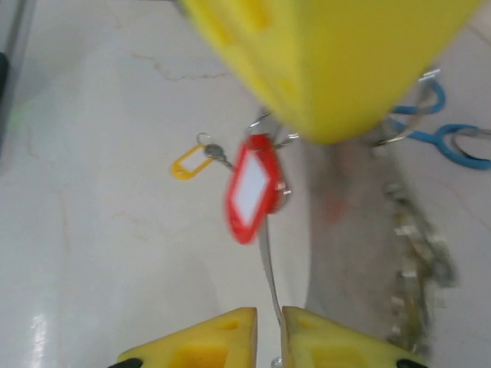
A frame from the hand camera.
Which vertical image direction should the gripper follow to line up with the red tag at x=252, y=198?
up
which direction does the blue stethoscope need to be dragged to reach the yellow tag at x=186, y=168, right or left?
left
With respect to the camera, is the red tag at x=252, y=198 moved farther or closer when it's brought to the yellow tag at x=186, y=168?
farther
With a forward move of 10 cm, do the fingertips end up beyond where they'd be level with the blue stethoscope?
no
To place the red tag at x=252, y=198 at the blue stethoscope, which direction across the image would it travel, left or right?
right
